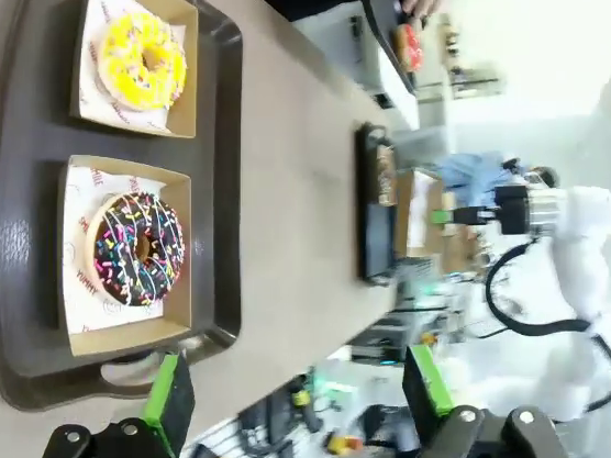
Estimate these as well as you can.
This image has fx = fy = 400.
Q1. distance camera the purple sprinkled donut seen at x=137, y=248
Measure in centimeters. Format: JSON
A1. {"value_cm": 30.4}

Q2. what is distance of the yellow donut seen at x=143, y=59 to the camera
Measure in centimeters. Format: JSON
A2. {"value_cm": 31.0}

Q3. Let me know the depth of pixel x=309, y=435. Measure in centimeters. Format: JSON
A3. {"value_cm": 97.2}

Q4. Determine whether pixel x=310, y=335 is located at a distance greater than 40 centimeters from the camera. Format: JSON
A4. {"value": true}

